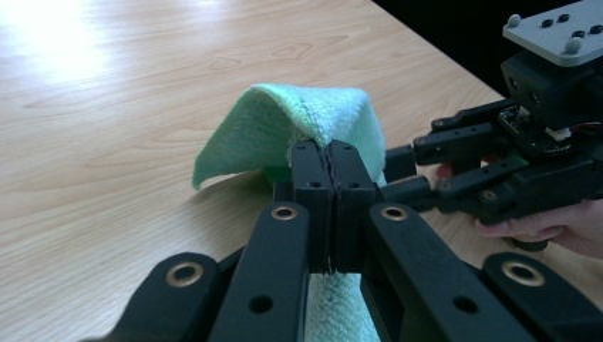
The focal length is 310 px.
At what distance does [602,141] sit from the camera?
0.527 ft

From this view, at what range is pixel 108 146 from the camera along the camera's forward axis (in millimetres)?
182

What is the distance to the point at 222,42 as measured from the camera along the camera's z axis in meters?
0.286

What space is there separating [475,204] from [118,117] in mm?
221

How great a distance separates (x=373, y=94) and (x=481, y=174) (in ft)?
0.554

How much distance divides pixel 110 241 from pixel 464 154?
21.9 centimetres

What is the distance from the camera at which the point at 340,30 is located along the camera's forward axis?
15.25 inches

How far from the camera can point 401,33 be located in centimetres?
45.1

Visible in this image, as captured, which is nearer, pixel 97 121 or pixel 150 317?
pixel 150 317

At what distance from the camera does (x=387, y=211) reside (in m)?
0.077

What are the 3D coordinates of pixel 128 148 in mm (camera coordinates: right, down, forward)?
(-104, -13, 185)

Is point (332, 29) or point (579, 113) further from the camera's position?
point (332, 29)

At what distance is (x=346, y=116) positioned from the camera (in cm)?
13.4

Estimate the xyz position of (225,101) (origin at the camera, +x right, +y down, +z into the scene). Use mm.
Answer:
(-59, -53, 238)

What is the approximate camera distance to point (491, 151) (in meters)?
0.207

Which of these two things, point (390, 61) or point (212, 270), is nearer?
point (212, 270)

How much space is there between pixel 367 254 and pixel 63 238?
14.5 cm
